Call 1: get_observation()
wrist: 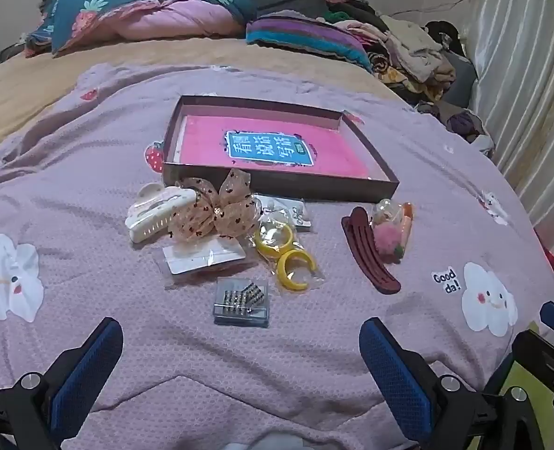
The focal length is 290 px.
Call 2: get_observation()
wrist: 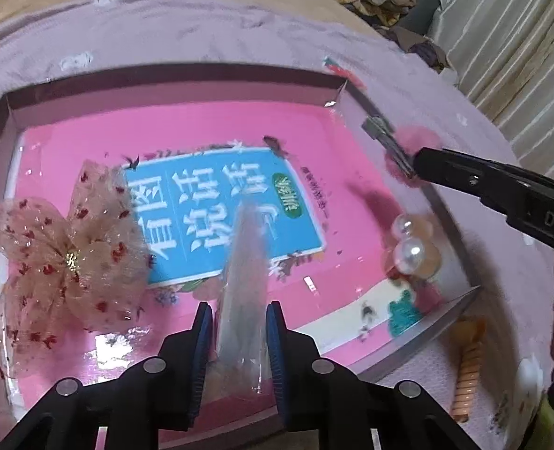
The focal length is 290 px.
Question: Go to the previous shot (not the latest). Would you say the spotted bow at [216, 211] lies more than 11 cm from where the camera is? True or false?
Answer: true

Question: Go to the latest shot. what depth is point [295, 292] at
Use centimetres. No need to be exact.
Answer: 16

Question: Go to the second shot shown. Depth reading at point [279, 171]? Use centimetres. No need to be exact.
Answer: 20

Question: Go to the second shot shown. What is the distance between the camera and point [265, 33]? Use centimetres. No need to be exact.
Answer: 33

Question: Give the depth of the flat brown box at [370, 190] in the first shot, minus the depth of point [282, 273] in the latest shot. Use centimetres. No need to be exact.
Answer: 20

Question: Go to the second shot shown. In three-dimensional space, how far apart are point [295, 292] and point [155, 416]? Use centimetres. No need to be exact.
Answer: 11

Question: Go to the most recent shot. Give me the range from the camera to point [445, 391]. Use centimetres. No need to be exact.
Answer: 15

